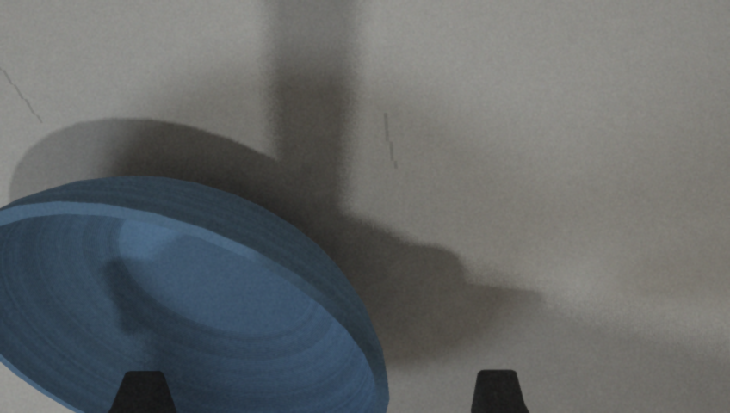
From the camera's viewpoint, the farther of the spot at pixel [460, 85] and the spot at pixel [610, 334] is the spot at pixel [610, 334].
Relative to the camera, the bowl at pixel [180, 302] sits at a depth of 6.6 inches.
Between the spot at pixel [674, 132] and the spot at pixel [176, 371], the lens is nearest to the spot at pixel [674, 132].
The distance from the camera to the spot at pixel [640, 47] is 3.9 inches.
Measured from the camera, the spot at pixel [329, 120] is 4.7 inches away.
